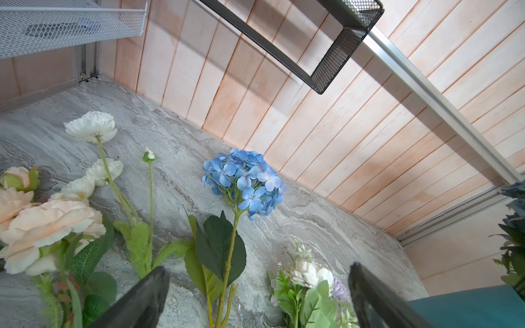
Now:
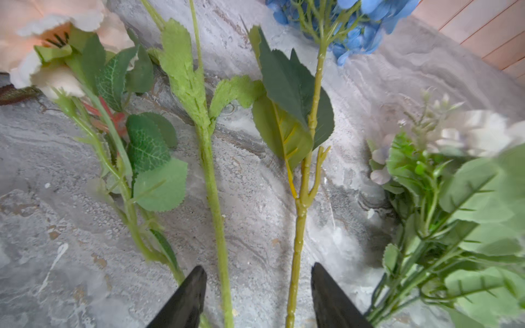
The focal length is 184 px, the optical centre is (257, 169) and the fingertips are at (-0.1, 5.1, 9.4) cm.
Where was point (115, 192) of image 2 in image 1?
out of view
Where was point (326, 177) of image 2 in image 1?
[240, 304]
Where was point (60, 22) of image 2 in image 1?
[64, 235]
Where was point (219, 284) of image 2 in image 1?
out of view
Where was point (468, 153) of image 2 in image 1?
[305, 285]
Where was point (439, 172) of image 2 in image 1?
[298, 296]
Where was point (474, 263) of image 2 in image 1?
out of view
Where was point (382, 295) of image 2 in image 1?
out of view
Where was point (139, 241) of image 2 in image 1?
out of view
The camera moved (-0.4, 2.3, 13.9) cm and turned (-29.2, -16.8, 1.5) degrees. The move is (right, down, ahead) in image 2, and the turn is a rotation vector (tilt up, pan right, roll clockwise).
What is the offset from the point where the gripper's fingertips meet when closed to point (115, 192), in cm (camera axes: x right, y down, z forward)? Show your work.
Same point in image 1: out of view, so can't triangulate
Depth ≈ 13.1 cm
Right of the camera = (x − centre x) × depth ÷ focal length = (115 − 257) × 13.1 ÷ 184 = -10.1 cm
Down from the camera = (y − centre y) × depth ÷ focal length = (192 − 169) × 13.1 ÷ 184 = 1.6 cm
From the fingertips = (right, down, depth) − fingertips = (-10.1, 1.6, 13.1) − (-0.1, 5.1, 9.4) = (-10.0, -3.5, 3.7) cm
Between the fingers? no
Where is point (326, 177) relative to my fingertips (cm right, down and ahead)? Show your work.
Same point in image 1: (240, 304)
Lens distortion: small
Corrected for the turn = (240, 304) rotated by (29.2, 16.8, -1.5) degrees = (296, 192)
Shift in x = 296 − 326 = -30 px
Pixels from centre = 296 − 257 = 39 px
Depth = (focal length × move right − pixels from centre × move ahead) ÷ shift = (184 × (-0.4) − 39 × 13.9) ÷ (-30) = (-73.6 − 542.1) ÷ (-30) = -615.7 ÷ (-30) = 20.5 cm
Right of the camera = (x − centre x) × depth ÷ focal length = (326 − 257) × 20.5 ÷ 184 = 7.7 cm
Down from the camera = (y − centre y) × depth ÷ focal length = (177 − 169) × 20.5 ÷ 184 = 0.9 cm
From the fingertips = (right, down, depth) − fingertips = (7.7, 0.9, 20.5) − (-0.1, 5.1, 9.4) = (7.8, -4.2, 11.1) cm
Between the fingers? no
